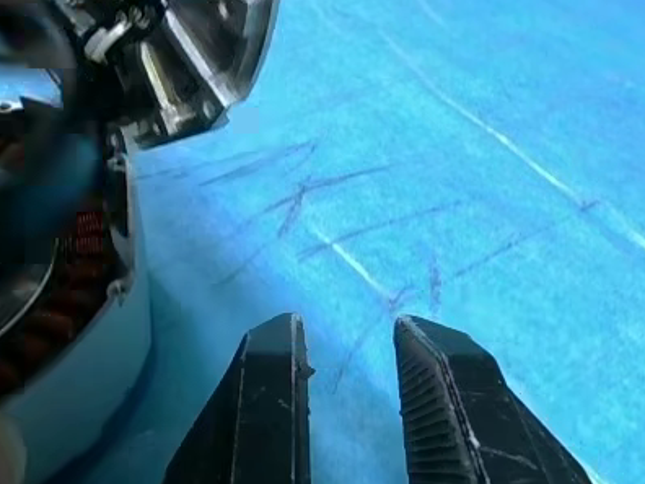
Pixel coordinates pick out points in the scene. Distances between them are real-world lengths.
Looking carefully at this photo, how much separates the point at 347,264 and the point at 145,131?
63mm

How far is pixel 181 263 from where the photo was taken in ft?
0.508

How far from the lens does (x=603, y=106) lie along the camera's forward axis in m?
0.223

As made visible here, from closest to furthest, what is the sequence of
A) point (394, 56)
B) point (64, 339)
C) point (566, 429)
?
point (64, 339)
point (566, 429)
point (394, 56)

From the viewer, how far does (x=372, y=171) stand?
187mm

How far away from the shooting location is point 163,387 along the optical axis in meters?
0.128

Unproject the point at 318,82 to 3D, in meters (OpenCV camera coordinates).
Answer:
(-0.002, -0.054, 0.221)

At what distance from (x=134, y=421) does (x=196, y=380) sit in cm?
1.5

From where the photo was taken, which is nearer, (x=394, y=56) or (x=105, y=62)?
(x=105, y=62)

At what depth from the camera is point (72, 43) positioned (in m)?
0.108

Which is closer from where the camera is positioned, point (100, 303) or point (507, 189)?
point (100, 303)

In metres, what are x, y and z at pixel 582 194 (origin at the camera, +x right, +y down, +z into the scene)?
(0.073, -0.013, 0.188)

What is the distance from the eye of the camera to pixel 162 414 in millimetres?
124

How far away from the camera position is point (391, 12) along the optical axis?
0.265 metres

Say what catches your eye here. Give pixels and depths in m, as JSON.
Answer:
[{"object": "blue table cover", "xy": [546, 119], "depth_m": 0.215}]

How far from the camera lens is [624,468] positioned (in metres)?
0.126

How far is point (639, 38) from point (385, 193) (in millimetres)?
151

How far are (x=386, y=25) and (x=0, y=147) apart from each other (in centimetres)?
17.4
